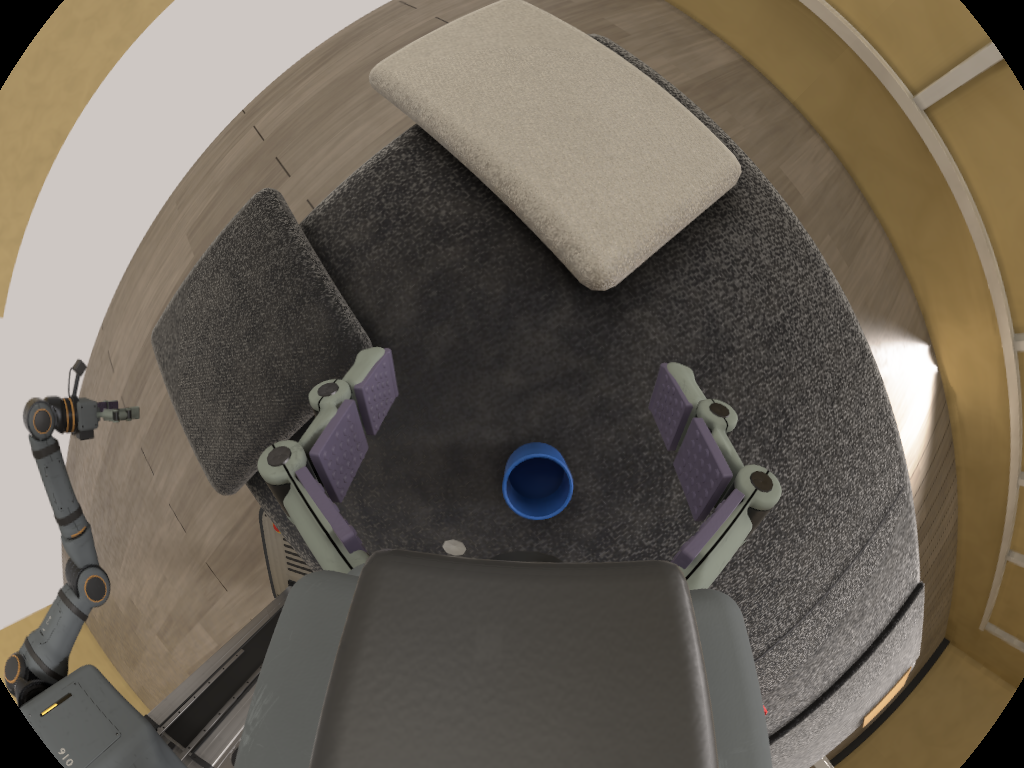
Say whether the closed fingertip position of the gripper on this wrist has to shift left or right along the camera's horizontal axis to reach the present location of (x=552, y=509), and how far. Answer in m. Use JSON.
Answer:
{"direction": "right", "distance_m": 0.032}

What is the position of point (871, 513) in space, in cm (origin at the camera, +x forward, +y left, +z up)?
(33.7, -58.5, -21.1)

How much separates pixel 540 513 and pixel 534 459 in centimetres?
5.8

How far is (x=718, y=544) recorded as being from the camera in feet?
0.215

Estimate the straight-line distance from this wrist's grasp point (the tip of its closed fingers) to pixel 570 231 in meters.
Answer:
0.210

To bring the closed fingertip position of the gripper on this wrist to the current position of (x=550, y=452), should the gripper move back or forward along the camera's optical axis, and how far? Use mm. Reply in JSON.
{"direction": "forward", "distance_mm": 174}

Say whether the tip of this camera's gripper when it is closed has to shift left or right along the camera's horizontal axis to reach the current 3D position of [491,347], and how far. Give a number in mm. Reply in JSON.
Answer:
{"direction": "left", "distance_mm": 25}

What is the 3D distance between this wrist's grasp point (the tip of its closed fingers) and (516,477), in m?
0.230

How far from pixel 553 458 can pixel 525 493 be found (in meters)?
0.072

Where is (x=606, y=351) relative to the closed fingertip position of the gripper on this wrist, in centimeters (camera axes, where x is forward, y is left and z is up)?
(20.5, -8.9, 3.0)

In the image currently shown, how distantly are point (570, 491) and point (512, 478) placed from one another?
7.1cm

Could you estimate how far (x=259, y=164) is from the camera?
107.4cm

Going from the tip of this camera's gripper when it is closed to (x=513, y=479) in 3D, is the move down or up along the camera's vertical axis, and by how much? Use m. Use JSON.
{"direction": "down", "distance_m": 0.099}

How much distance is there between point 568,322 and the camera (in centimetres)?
34.5

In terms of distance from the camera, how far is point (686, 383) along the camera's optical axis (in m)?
0.118

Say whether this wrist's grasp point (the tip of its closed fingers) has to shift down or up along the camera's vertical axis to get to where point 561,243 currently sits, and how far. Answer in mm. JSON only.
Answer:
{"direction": "up", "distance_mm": 124}

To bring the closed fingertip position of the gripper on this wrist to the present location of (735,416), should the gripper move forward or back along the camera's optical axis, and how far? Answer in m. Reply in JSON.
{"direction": "back", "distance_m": 0.037}

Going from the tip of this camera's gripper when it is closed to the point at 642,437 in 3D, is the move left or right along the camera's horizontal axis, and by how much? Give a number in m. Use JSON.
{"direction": "right", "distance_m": 0.129}

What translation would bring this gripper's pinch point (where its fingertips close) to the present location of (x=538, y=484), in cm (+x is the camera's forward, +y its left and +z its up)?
(20.8, -2.1, -10.4)

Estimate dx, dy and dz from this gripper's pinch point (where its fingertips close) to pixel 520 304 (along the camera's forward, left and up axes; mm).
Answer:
(206, -3, 76)
